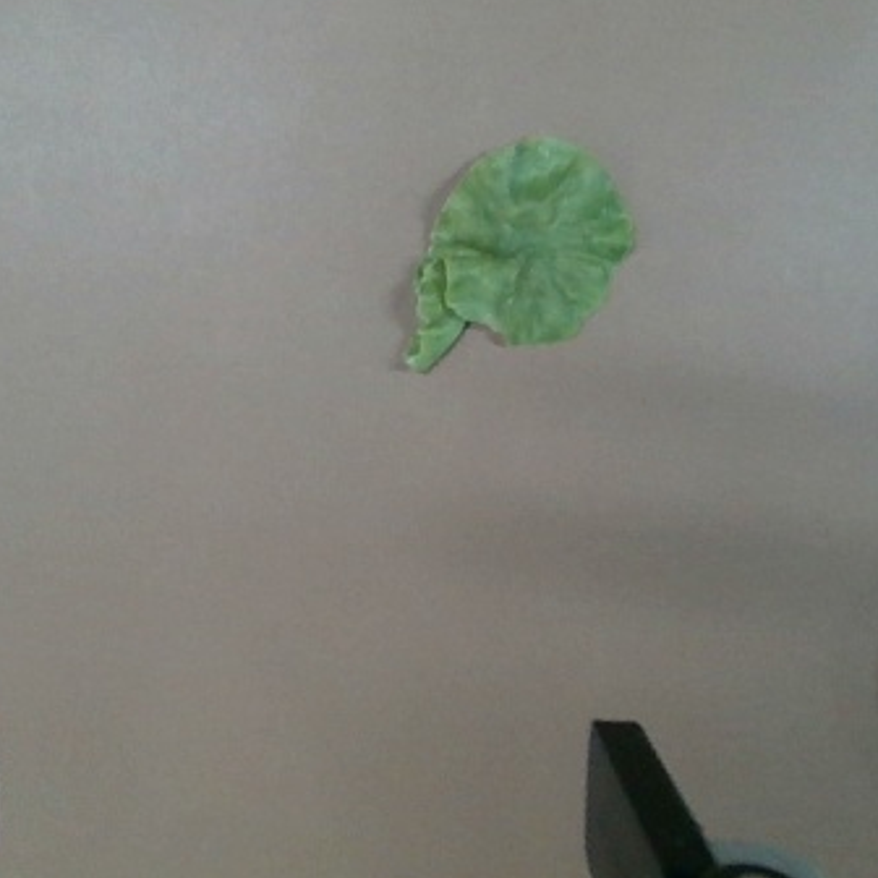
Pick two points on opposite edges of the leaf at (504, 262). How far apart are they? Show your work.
Real size ≈ 10.3 cm
Edge pixels: (435, 226), (595, 310)
Size in pixels = √((595 − 435)² + (310 − 226)²) = 181 px
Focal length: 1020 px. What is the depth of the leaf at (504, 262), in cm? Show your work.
Distance = focal length × real size ÷ size in pixels = 1020 × 10.3 ÷ 181 = 58.0 cm
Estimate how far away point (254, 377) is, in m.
0.596
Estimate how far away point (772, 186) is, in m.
0.569
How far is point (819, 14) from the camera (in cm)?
55.4
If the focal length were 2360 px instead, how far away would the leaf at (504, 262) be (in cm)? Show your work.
Distance = focal length × real size ÷ size in pixels = 2360 × 10.3 ÷ 181 = 134.3 cm
